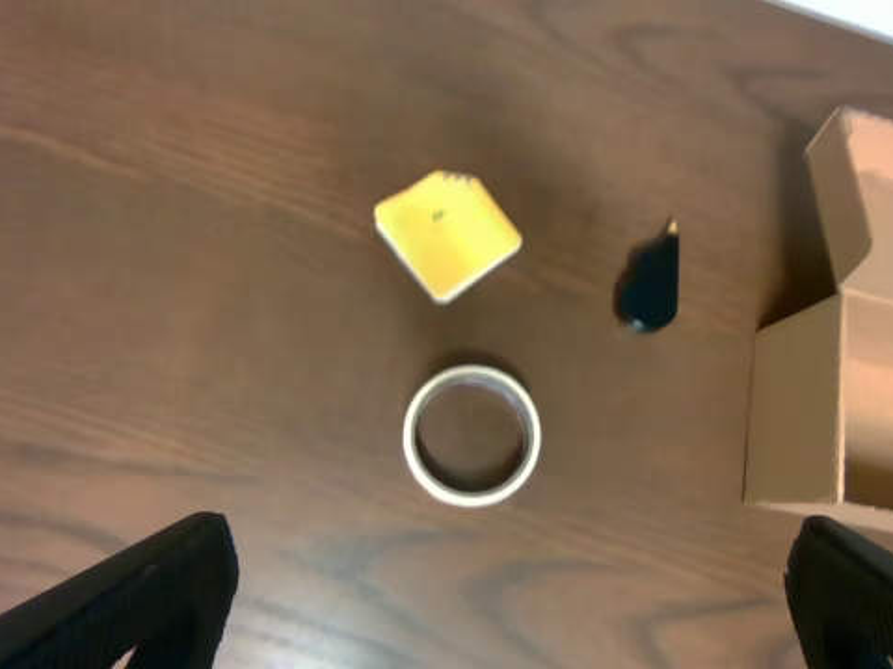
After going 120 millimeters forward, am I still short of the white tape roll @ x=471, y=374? Yes
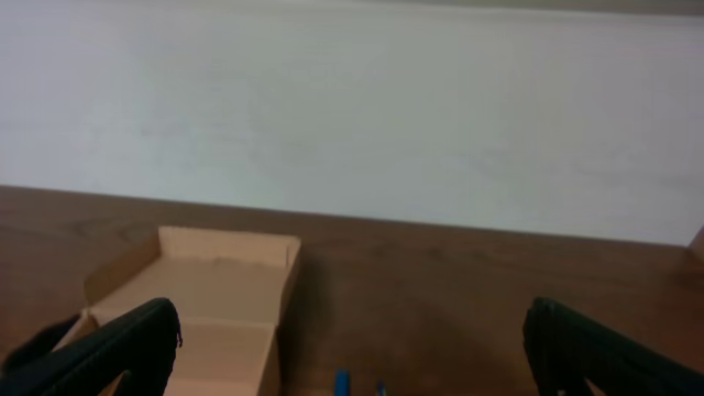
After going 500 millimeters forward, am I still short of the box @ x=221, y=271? No
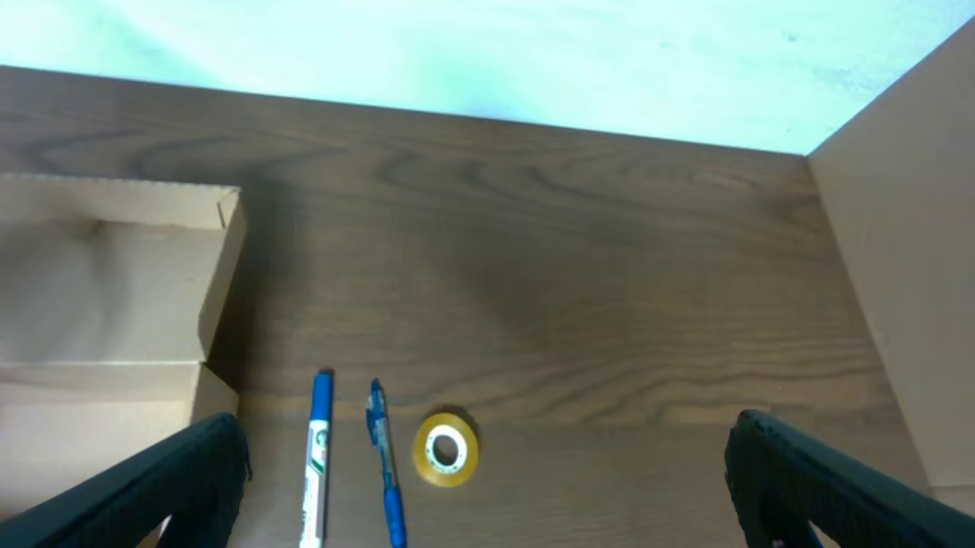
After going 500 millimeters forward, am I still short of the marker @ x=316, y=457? No
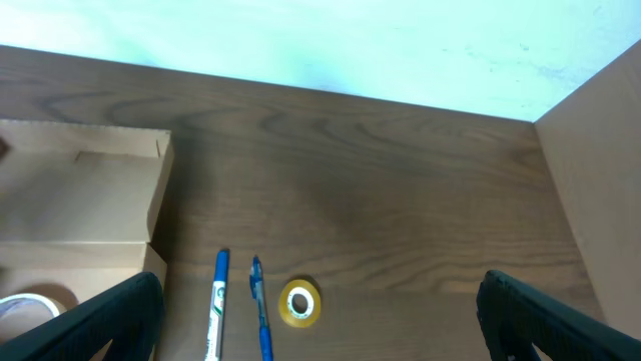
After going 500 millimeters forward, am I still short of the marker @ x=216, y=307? No
